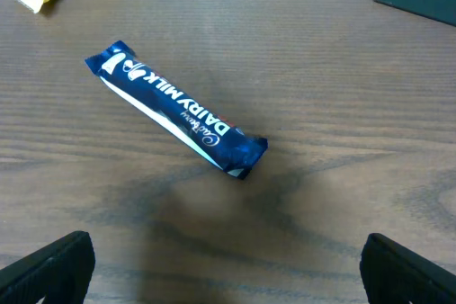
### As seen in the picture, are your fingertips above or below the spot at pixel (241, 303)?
The fingertips appear above the spot at pixel (241, 303) in the picture.

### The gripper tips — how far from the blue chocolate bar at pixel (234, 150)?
100 mm, roughly.

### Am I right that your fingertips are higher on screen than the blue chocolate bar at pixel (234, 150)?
No.

